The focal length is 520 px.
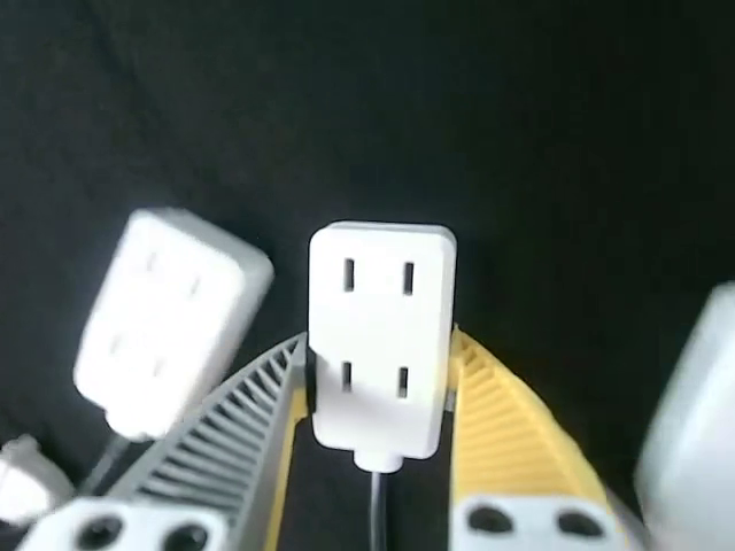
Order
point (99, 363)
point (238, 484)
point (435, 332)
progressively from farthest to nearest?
point (99, 363), point (435, 332), point (238, 484)

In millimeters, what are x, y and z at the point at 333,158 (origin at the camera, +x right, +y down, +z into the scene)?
(-5, -26, 126)

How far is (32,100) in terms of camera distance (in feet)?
0.447

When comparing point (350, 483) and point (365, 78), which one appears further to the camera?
point (350, 483)

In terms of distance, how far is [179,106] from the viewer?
0.129 metres

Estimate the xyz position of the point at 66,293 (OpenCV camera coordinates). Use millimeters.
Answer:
(-82, 8, 149)

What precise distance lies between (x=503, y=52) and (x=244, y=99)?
0.060 meters

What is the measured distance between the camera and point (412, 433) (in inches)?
4.54

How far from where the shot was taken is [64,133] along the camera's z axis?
0.137m

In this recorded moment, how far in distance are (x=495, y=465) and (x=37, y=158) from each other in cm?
13.5

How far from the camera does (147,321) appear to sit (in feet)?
0.426

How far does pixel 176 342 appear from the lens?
0.130m

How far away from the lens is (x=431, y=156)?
12.1cm

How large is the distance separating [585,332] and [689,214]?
34 millimetres

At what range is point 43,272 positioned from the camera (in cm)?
14.8

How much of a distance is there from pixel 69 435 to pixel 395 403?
0.359 feet

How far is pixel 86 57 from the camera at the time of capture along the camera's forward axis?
0.429 ft

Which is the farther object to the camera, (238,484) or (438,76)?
(438,76)

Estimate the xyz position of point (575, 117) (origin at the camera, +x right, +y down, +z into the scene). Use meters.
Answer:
(0.048, -0.032, 0.114)

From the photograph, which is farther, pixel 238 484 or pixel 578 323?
pixel 578 323

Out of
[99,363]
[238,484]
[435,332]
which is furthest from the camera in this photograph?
[99,363]

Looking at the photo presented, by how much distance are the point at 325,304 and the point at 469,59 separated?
2.45 inches

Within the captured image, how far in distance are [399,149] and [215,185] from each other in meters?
0.047
